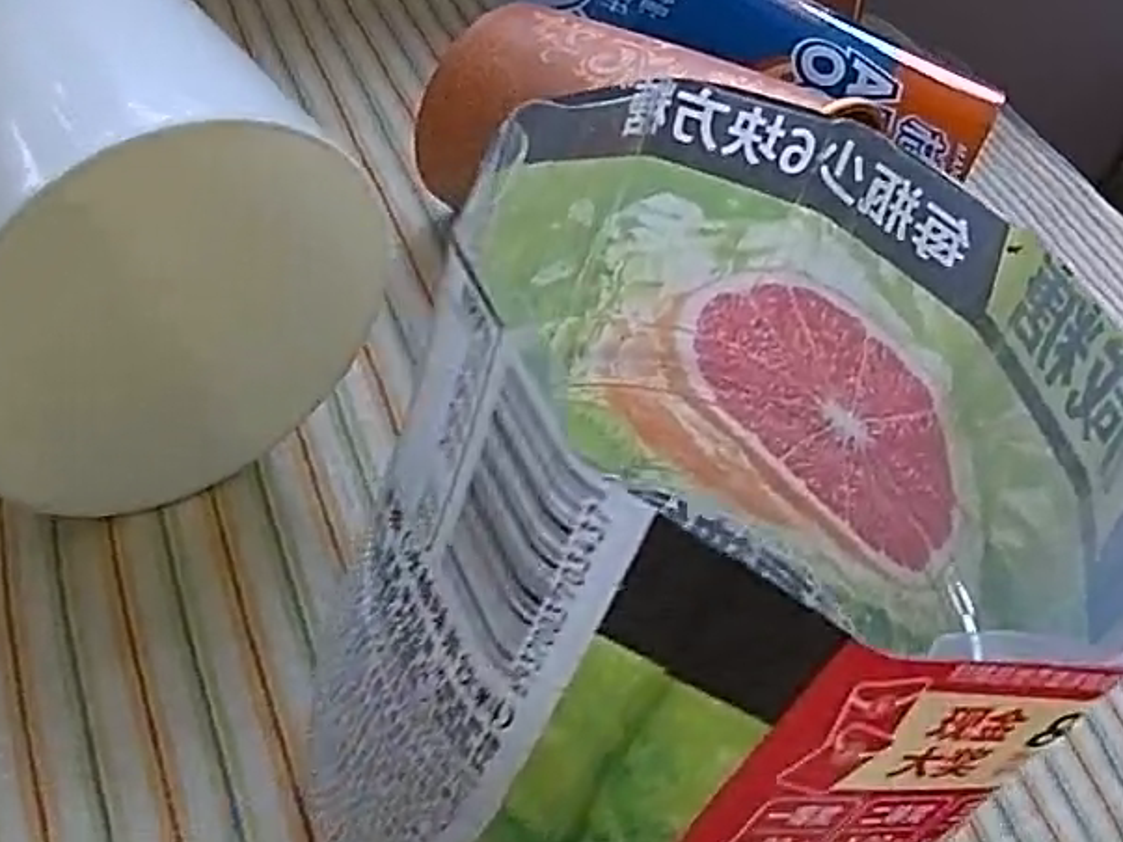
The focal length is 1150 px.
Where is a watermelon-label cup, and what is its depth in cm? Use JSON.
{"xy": [742, 665], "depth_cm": 8.4}
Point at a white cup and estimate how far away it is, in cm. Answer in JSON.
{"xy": [131, 254], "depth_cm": 14.7}
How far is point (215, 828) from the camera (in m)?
0.16
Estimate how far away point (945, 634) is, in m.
0.08
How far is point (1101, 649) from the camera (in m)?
0.09
